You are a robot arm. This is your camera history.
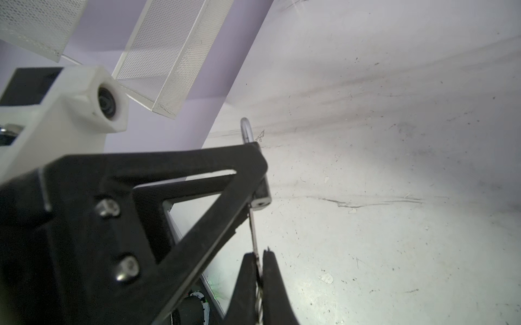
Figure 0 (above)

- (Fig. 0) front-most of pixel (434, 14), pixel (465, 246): pixel (465, 246)
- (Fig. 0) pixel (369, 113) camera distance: 27.8 cm
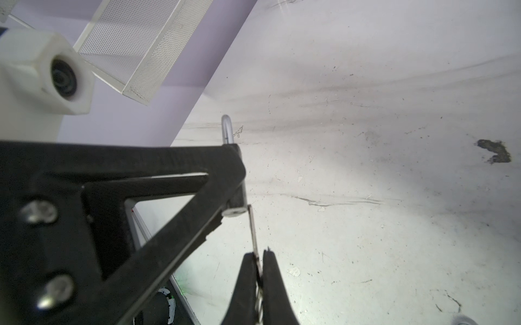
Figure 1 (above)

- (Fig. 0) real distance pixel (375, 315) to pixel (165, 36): 55.2 cm
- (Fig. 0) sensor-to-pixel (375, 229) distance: 23.6 cm
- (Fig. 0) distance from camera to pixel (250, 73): 47.6 cm
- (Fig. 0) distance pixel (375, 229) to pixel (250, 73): 41.5 cm
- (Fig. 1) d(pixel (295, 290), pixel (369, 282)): 9.8 cm
